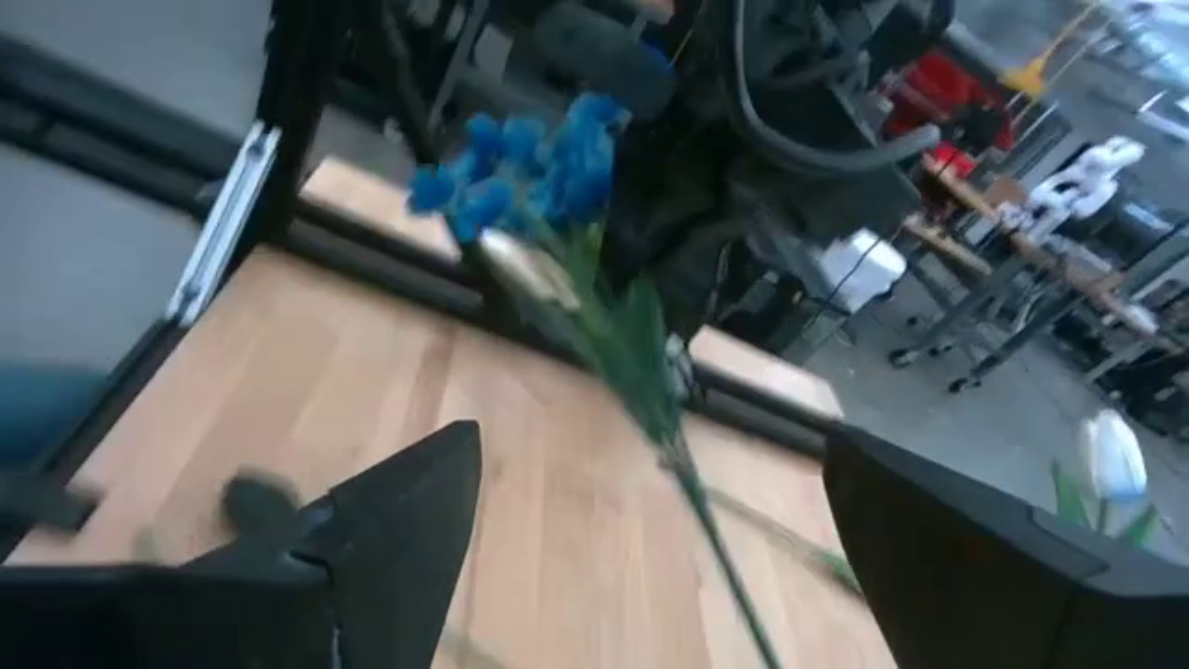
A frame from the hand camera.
Could you tell me how long the white tulip at x=1108, y=445 is in the real world, in cm?
around 4.6 centimetres
Estimate the camera's range to the white tulip at x=1108, y=445. Measure in cm.
around 32.0 centimetres
